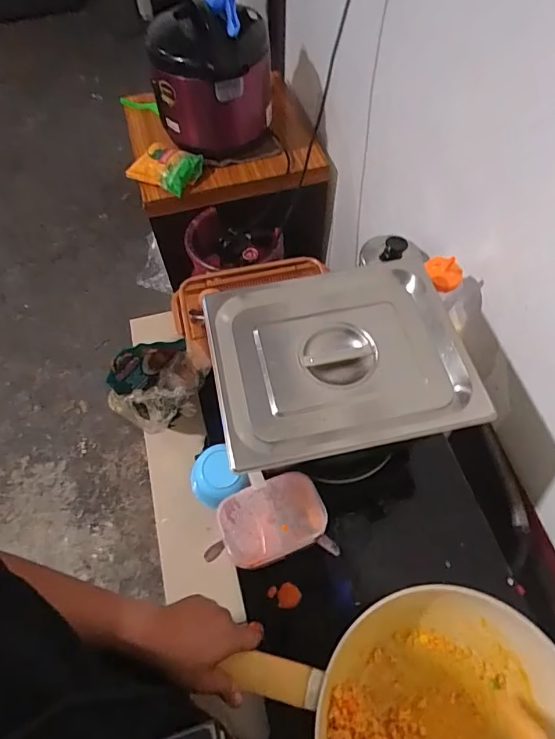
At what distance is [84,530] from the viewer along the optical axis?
133.8 centimetres

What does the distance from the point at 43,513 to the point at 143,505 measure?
29.4 centimetres

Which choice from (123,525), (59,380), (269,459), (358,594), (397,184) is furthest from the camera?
(59,380)

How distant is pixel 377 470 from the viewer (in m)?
0.711

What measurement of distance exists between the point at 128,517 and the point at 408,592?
3.373ft

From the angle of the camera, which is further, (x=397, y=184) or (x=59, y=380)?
(x=59, y=380)

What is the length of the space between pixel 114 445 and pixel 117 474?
9.9 cm

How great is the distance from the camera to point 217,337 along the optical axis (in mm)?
599

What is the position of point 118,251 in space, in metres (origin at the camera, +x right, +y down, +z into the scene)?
(-0.642, -0.479, 1.858)

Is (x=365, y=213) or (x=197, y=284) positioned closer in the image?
(x=197, y=284)

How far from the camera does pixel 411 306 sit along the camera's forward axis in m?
0.651

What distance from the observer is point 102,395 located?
59.37 inches

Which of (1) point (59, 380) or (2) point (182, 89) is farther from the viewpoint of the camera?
(1) point (59, 380)

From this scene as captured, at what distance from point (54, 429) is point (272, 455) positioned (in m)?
1.176

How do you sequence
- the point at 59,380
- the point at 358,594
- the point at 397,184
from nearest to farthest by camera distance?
the point at 358,594 < the point at 397,184 < the point at 59,380

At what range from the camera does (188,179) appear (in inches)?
47.05

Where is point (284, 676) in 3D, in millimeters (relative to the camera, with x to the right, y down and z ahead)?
(8, 324, 484)

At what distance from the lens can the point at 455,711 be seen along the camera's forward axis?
1.738 ft

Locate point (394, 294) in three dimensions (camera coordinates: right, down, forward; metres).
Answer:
(0.166, -0.107, 0.649)

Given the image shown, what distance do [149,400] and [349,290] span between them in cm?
34.4

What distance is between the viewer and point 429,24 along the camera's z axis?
903 millimetres

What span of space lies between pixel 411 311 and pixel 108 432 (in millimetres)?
1132

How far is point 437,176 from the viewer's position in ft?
3.292
